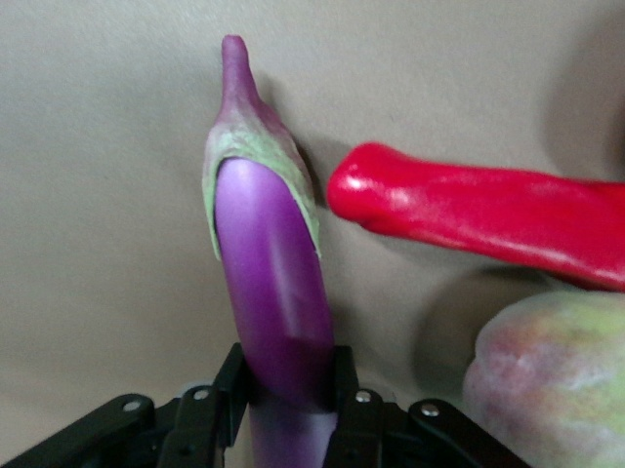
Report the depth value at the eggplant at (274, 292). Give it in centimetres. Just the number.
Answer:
11.9
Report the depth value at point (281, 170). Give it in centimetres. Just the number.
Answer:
11.5
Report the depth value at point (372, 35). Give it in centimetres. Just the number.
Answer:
13.9
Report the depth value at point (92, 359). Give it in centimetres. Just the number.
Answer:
17.1
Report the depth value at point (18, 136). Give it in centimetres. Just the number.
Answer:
15.1
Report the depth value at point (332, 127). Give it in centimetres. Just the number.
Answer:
14.6
